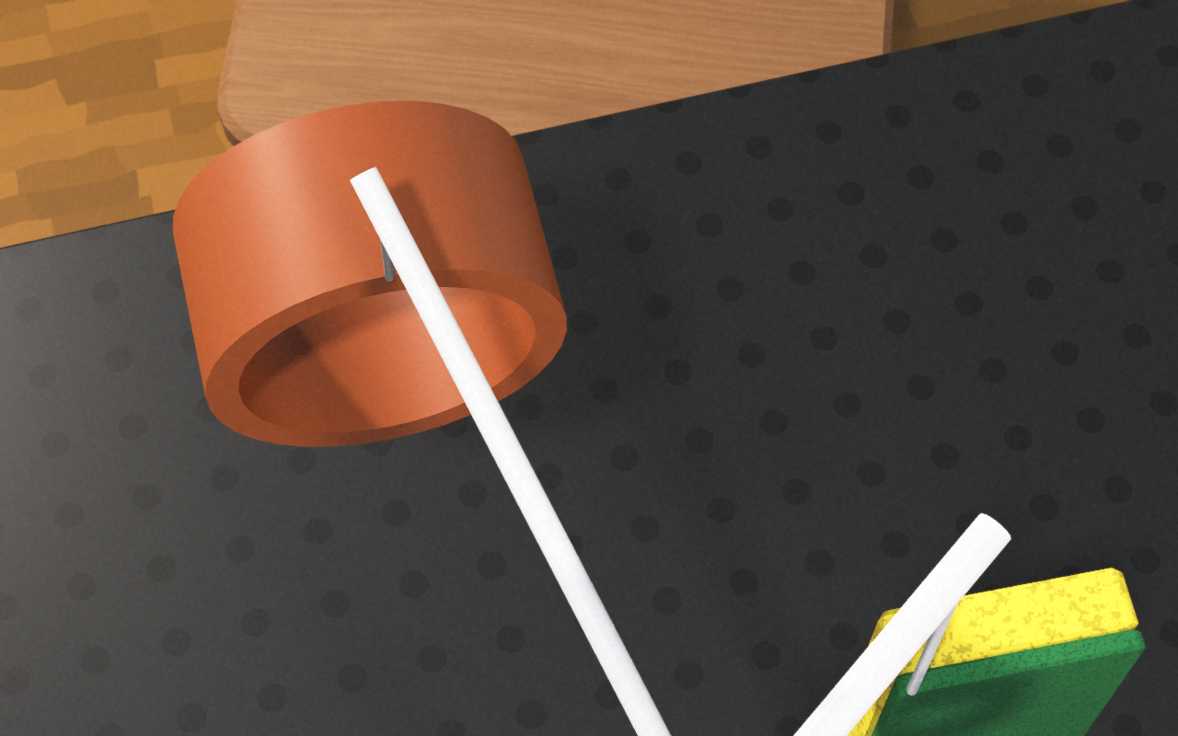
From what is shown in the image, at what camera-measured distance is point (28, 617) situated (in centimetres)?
91.9

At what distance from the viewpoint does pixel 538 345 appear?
2.010ft

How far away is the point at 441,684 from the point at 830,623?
15.2cm

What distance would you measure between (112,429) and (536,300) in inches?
16.02

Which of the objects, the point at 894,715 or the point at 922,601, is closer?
the point at 922,601

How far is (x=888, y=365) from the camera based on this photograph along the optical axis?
0.972 metres

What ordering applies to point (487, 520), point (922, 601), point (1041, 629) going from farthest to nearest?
point (487, 520) > point (1041, 629) > point (922, 601)

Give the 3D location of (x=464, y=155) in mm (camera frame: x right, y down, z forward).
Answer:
(-31, -52, 585)

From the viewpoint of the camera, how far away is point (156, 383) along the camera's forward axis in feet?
3.158

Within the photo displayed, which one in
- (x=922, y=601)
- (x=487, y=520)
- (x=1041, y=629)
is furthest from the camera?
(x=487, y=520)

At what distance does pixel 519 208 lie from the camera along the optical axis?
1.946ft

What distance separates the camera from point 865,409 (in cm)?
96.3

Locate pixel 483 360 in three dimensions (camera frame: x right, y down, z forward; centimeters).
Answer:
(-2.8, -0.2, 63.2)

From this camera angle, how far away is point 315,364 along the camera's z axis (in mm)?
637

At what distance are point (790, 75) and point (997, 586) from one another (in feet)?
0.804

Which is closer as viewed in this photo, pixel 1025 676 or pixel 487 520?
pixel 1025 676

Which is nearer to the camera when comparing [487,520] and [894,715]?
[894,715]

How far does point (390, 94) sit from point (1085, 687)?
0.962m

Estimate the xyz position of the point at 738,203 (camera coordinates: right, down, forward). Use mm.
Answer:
(63, -69, 1003)

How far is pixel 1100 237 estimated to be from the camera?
99.9cm

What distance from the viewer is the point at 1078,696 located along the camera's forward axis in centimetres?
69.3

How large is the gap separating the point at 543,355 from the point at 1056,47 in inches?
19.37

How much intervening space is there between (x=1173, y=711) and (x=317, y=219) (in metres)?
0.478
